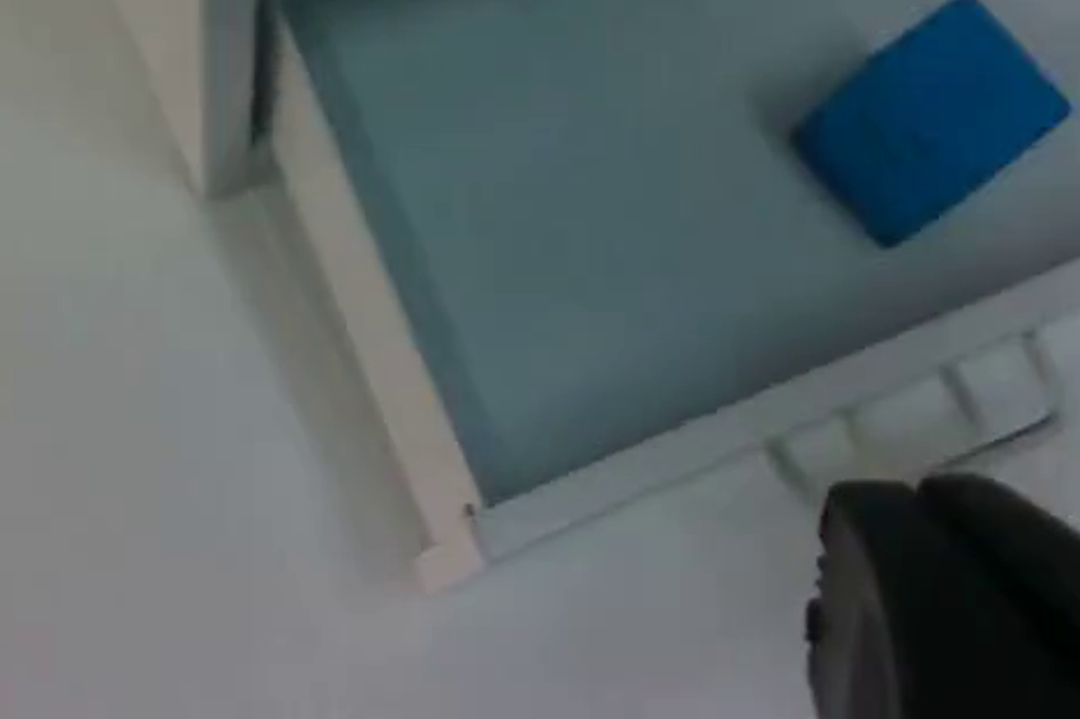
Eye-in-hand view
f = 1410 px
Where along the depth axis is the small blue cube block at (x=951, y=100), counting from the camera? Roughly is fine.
44cm
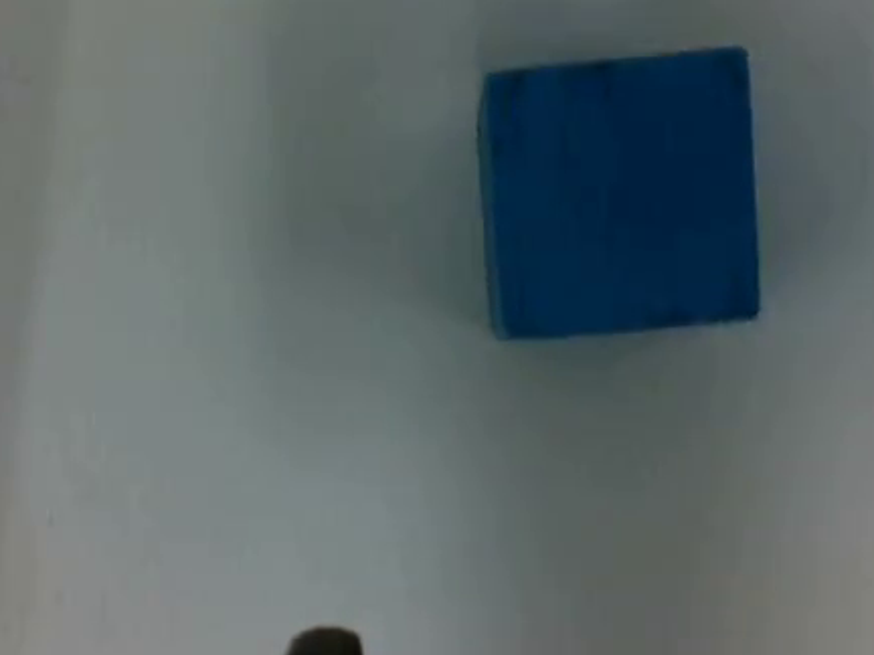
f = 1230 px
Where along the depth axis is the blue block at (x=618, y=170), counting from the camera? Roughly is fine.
23cm
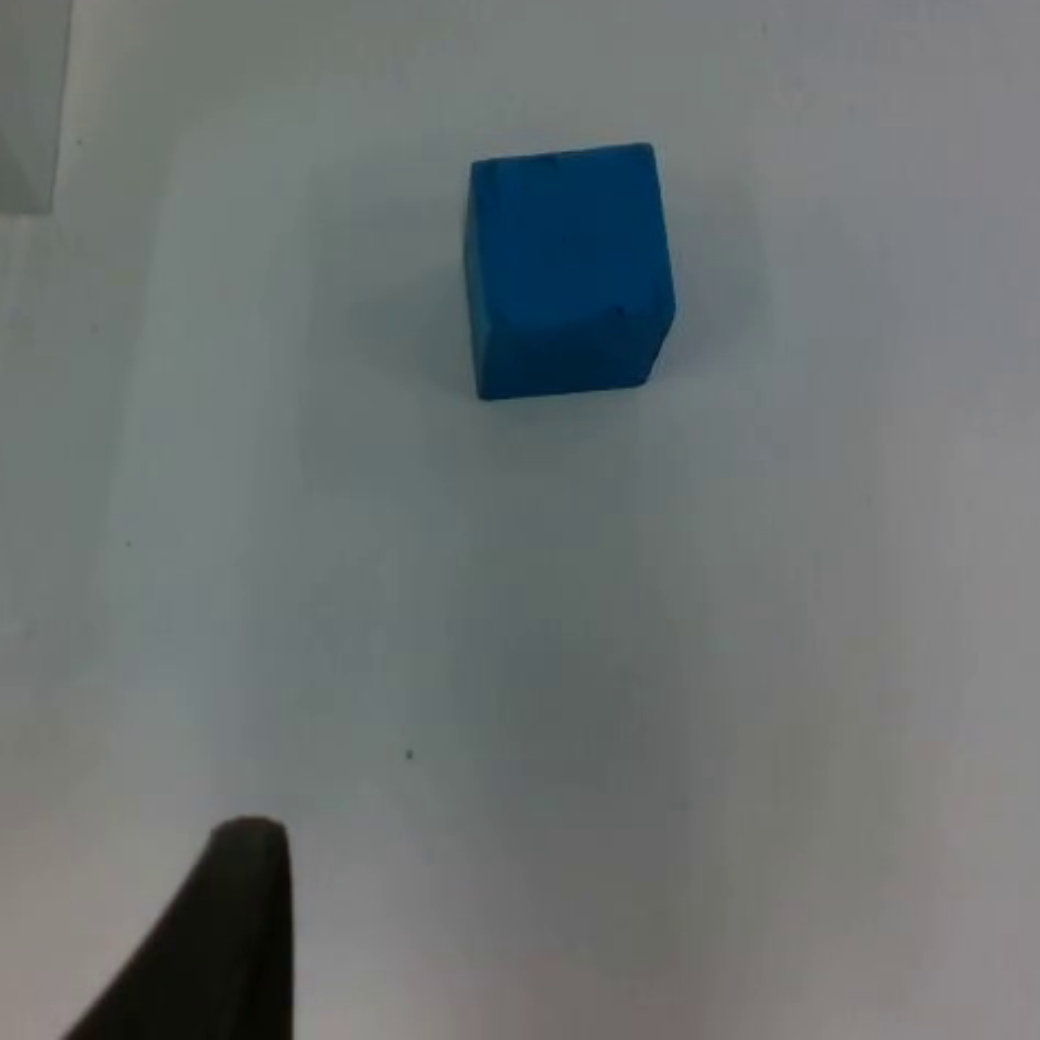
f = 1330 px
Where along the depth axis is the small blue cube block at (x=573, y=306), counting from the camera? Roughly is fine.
35cm
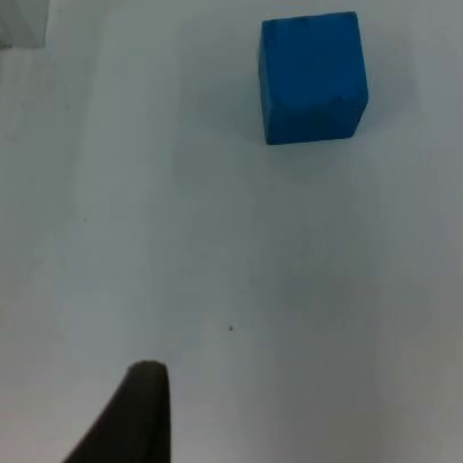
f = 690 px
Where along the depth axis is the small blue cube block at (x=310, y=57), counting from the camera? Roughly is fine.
35cm
